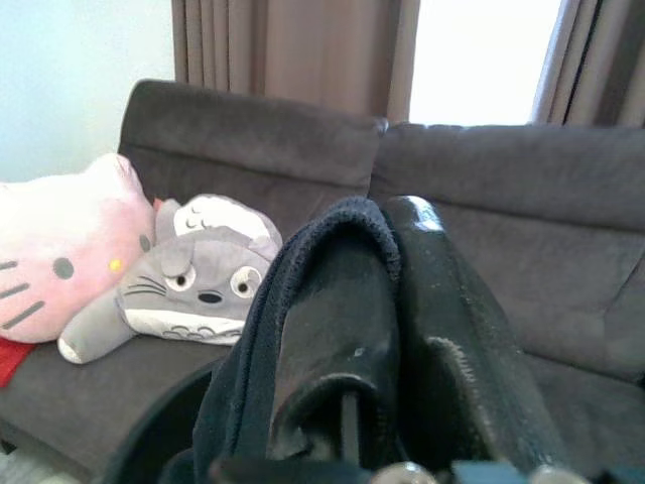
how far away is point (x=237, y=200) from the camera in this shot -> Somewhere near 111.7 cm.
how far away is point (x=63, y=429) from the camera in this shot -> Somewhere near 77.3 cm.
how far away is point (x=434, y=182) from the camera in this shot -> Somewhere near 98.0 cm.
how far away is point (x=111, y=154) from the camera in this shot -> Somewhere near 101.6 cm.
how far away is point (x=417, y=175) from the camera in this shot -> Somewhere near 99.9 cm.
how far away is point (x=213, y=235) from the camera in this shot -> Somewhere near 81.7 cm.
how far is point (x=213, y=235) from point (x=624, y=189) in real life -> Just about 85.5 cm.
